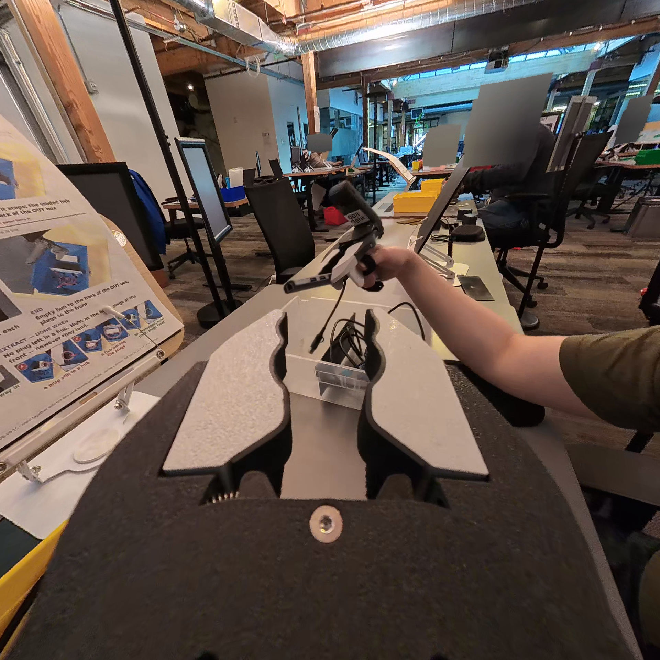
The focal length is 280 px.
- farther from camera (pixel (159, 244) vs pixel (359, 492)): pixel (159, 244)
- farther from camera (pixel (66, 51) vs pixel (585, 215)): pixel (585, 215)
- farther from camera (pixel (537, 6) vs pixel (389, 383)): pixel (537, 6)
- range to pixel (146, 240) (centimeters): 88
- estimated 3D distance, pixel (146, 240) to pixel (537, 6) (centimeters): 649
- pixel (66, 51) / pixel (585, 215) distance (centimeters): 571
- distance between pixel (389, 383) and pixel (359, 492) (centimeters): 34
